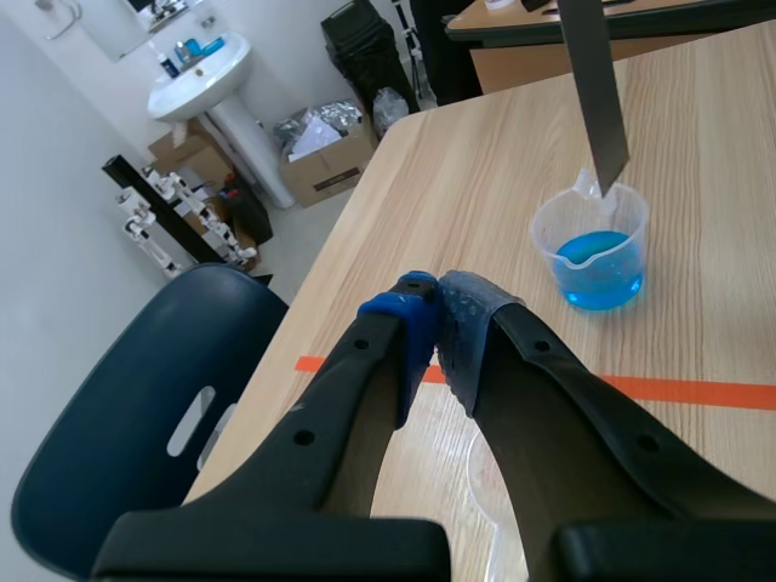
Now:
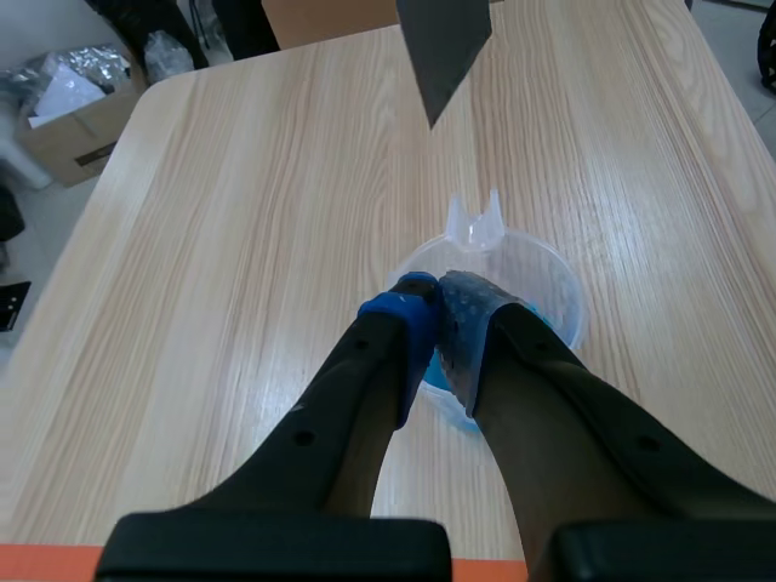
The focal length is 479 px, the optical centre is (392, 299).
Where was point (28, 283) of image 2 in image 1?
[271, 275]
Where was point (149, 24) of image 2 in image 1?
[380, 83]
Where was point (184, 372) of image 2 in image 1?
hidden
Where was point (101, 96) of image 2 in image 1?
[338, 138]
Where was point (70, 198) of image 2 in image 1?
[306, 215]
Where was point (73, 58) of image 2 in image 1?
[323, 111]
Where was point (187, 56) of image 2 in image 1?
[404, 105]
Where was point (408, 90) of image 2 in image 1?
[575, 116]
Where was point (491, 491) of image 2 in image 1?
[588, 341]
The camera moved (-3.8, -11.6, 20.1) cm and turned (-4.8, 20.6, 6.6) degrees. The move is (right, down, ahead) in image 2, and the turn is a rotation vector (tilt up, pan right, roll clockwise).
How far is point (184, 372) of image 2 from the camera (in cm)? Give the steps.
Match in image 1: hidden, so can't triangulate
Depth ≈ 34.9 cm
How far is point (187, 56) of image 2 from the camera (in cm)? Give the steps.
Match in image 1: (404, 105)
Lens distortion: small
Corrected for the turn = (404, 105) rotated by (4.8, -20.6, -6.6) degrees = (194, 51)
Parallax in x = 194 - 187 = 7 px, too small to triangulate
Depth ≈ 197.1 cm
